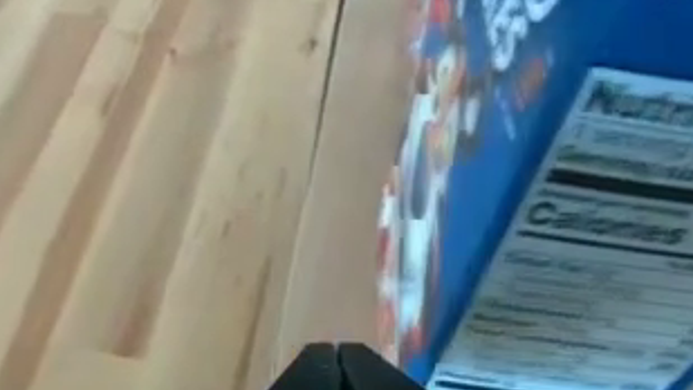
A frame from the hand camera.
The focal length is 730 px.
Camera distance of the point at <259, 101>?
It's about 43.1 centimetres away.
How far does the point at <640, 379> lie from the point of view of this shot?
Approximately 11.4 centimetres.
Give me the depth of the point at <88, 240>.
It's 34.7 centimetres away.
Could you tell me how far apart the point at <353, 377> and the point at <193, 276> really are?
26.3 centimetres
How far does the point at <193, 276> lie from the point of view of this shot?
Close to 34.2 centimetres.
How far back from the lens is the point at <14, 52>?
Approximately 42.9 centimetres.
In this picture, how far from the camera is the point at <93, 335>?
About 31.4 centimetres.
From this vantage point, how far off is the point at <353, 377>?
The point at <353, 377> sits about 9.1 centimetres away.
